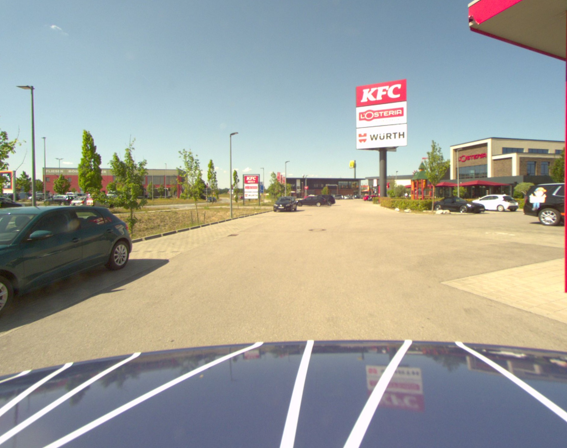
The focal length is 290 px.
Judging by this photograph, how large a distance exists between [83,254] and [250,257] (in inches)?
141

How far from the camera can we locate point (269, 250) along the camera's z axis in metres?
8.73

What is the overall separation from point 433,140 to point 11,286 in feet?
81.3

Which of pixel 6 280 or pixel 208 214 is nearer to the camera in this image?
pixel 6 280

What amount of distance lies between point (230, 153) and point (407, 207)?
17621 mm

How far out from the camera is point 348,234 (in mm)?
11570

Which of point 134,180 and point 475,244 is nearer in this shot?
point 475,244

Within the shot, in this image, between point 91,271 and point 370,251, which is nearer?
point 91,271

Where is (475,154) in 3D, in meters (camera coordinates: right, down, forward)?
(29.27, -10.51, 40.44)

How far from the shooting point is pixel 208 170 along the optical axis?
1762 inches

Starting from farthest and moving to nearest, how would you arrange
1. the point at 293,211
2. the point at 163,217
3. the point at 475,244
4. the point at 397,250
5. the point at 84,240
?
the point at 293,211 > the point at 163,217 > the point at 475,244 > the point at 397,250 > the point at 84,240

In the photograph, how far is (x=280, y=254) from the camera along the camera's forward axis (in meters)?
8.16

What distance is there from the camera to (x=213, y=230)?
570 inches

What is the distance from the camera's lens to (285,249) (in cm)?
895

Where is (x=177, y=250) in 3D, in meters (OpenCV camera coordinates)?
(-3.23, 0.78, 9.50)

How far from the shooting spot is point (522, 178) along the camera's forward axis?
29.4m

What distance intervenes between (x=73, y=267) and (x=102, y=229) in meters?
1.09

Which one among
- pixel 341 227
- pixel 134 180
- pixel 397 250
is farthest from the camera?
pixel 134 180

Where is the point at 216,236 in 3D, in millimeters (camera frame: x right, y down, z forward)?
(-2684, 476, 12412)

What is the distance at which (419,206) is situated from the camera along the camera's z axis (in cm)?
2554

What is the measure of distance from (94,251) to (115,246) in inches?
25.1

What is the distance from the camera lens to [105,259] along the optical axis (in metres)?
6.22

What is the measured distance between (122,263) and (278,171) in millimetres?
51056
